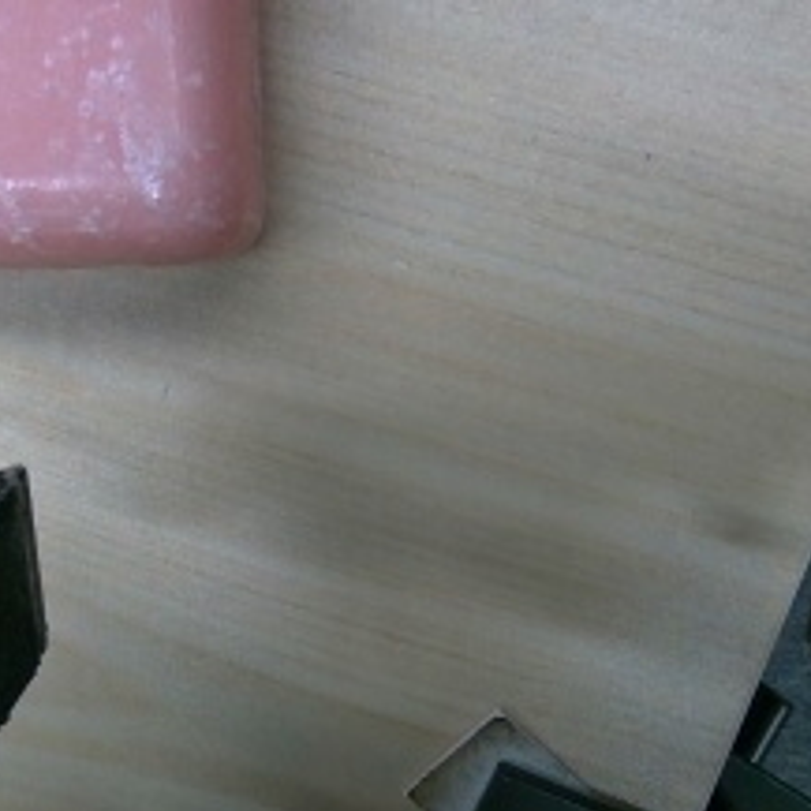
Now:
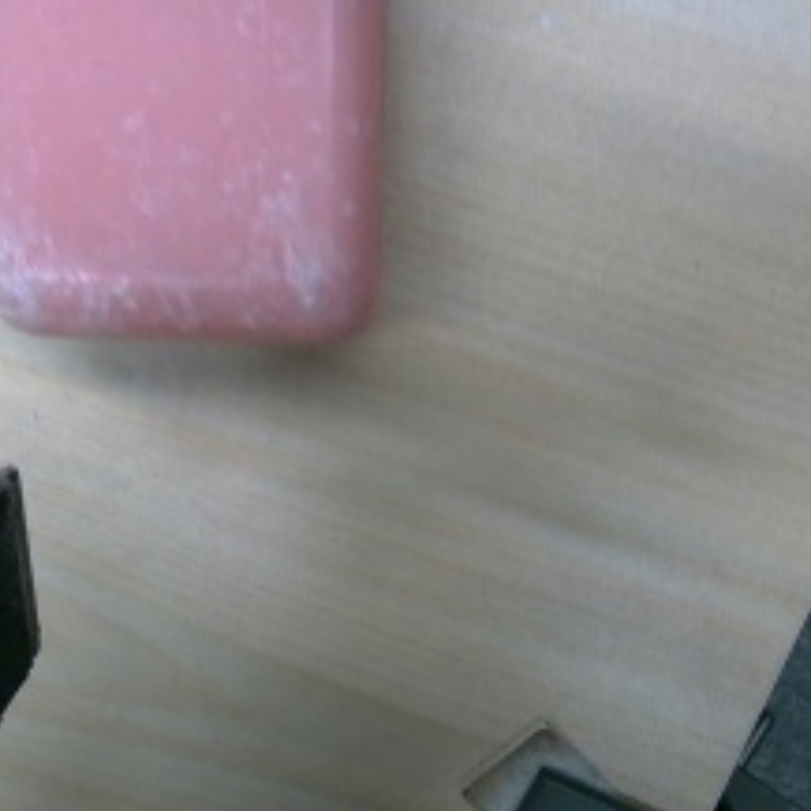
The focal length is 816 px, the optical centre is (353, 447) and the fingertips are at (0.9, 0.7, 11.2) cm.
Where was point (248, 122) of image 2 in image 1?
out of view
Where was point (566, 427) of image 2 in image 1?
[505, 360]
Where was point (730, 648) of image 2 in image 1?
[715, 614]
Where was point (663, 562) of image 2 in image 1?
[630, 516]
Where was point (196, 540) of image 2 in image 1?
[90, 509]
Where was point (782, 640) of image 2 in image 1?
[777, 603]
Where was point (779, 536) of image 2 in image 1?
[764, 476]
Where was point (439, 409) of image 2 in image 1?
[355, 344]
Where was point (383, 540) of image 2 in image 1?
[299, 500]
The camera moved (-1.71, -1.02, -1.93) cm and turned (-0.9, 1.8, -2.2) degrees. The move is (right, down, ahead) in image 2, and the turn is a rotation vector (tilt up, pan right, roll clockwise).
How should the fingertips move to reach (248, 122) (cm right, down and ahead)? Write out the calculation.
In image 1: out of view, so can't triangulate
Depth by eye ≈ 10.0 cm
Right of the camera = (x - centre x) · depth / focal length = (248 - 353) · 10.0 / 816 = -1.3 cm
Down from the camera = (y - centre y) · depth / focal length = (122 - 447) · 10.0 / 816 = -4.0 cm
Offset = (right, down, depth) - fingertips = (-1.3, -4.0, 10.0) - (0.9, 0.7, 11.2) = (-2.2, -4.7, -1.2) cm
Between the fingers? no
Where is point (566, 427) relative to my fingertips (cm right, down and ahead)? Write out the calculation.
In image 1: (505, 360)
Lens distortion: small
With the camera's turn undone = (505, 360) rotated by (0.9, -1.8, 2.2) degrees = (482, 353)
Parallax in x = 482 - 566 = -84 px
Pixels from centre = 482 - 353 = 129 px
Depth = (focal length · move right - pixels from centre · move ahead) / parallax = (816 · (-1.71) - 129 · (-1.93)) / (-84) = (-1395.36 - (-248.97)) / (-84) = -1146.39 / (-84) = 13.6 cm
Right of the camera = (x - centre x) · depth / focal length = (566 - 353) · 13.6 / 816 = 3.5 cm
Down from the camera = (y - centre y) · depth / focal length = (427 - 447) · 13.6 / 816 = -0.3 cm
Offset = (right, down, depth) - fingertips = (3.5, -0.3, 13.6) - (0.9, 0.7, 11.2) = (2.6, -1.0, 2.4) cm
Between the fingers? no
